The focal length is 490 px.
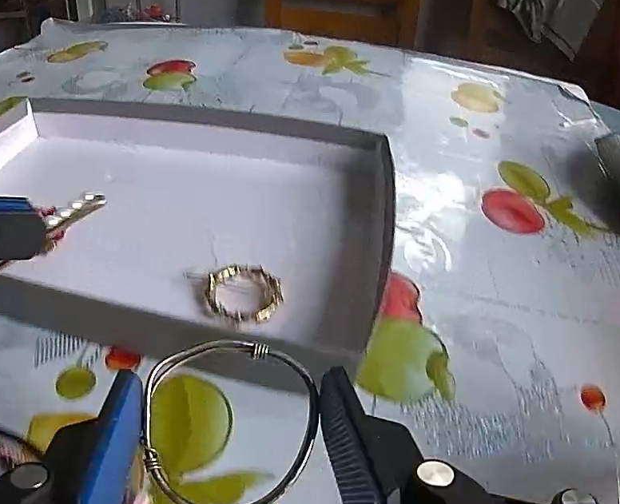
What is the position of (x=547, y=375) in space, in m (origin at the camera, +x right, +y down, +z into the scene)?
(0.129, 0.063, 0.235)

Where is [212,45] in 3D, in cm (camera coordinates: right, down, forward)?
(-11.5, -26.1, 57.2)

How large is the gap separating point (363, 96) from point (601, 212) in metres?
0.253

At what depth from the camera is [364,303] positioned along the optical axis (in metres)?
0.244

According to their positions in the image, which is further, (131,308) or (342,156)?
(342,156)

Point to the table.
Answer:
(513, 124)

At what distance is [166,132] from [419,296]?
0.221 m

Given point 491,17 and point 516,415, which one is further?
point 491,17

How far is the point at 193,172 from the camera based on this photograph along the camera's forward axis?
1.119 feet

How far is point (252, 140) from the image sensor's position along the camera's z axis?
350 millimetres

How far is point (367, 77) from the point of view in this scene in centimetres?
51.7

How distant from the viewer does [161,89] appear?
45.9cm

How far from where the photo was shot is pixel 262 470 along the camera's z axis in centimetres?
18.5

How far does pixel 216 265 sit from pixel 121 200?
3.63 inches

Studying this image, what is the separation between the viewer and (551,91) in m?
0.558

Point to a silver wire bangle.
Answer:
[232, 430]

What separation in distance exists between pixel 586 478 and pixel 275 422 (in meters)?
0.153

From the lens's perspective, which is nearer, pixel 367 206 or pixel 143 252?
pixel 143 252

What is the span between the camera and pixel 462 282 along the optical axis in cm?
28.3
